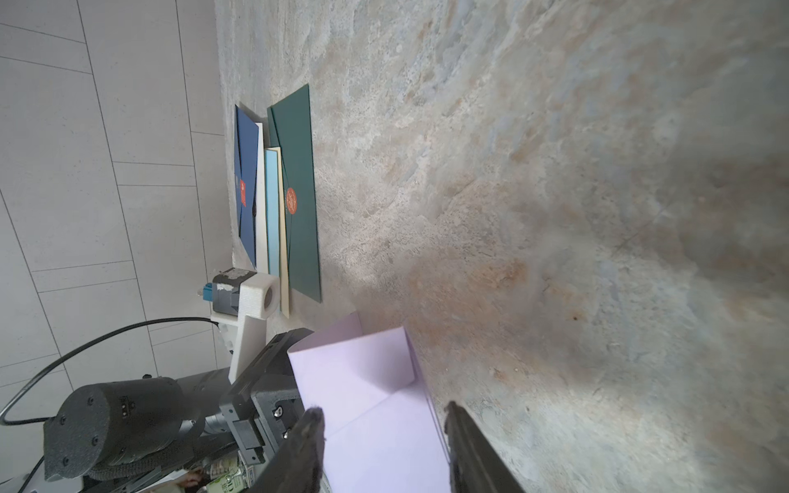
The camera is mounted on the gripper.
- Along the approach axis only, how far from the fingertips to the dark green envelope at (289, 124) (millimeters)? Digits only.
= 301
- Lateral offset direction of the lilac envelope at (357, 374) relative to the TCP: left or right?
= left
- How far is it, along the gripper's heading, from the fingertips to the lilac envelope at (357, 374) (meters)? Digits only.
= 0.022
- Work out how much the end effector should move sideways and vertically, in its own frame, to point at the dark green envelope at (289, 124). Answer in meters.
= 0.116 left, then 0.077 up
